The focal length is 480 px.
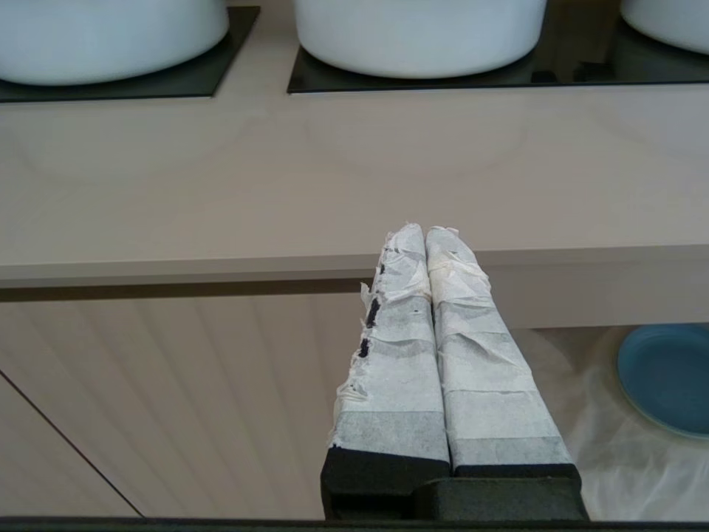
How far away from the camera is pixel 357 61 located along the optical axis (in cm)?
54.7

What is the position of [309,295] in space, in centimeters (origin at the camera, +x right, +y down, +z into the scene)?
(-3.3, 2.2, 36.1)

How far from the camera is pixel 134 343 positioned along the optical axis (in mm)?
400

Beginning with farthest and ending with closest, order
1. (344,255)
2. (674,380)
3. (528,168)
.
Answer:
(674,380) → (528,168) → (344,255)

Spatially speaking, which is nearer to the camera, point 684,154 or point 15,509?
point 684,154

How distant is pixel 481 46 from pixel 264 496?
595 millimetres

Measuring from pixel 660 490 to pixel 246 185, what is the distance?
2.269ft

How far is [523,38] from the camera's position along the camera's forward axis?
21.60 inches

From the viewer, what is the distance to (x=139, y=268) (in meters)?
0.350

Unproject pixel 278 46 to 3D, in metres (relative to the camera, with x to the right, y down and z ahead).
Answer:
(-0.099, -0.291, 0.648)

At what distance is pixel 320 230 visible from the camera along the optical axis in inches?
14.17

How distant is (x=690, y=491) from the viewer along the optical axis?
64.5 cm

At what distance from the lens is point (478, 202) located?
1.239ft

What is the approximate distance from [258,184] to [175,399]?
215 mm

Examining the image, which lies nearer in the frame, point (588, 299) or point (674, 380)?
point (588, 299)

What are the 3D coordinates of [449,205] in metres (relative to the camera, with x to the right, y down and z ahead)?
(0.075, -0.048, 0.376)

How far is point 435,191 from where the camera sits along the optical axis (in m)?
0.391

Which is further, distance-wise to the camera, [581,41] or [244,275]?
[581,41]

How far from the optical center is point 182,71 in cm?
59.0

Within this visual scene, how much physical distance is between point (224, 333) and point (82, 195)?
16.8cm

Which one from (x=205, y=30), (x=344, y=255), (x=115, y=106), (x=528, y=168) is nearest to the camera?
(x=344, y=255)

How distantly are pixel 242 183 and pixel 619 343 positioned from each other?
66.2cm

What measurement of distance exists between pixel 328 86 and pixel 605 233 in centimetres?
34.5
